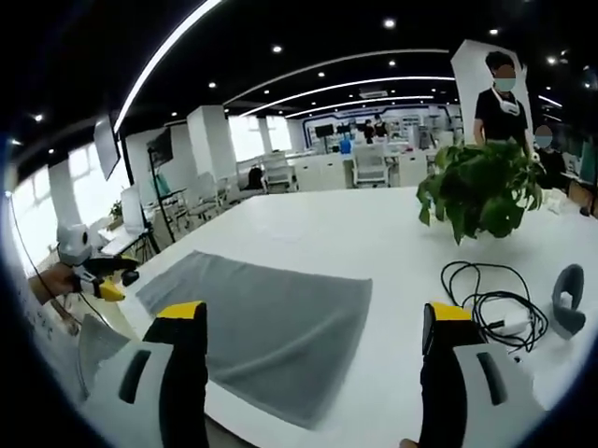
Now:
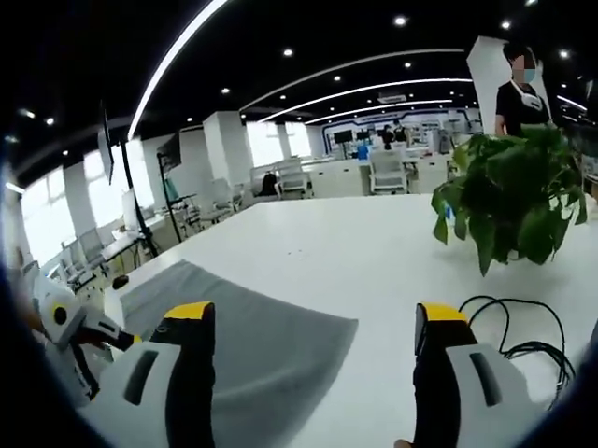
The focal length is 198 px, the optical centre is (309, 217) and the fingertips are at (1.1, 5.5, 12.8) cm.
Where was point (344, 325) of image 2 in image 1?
[361, 285]
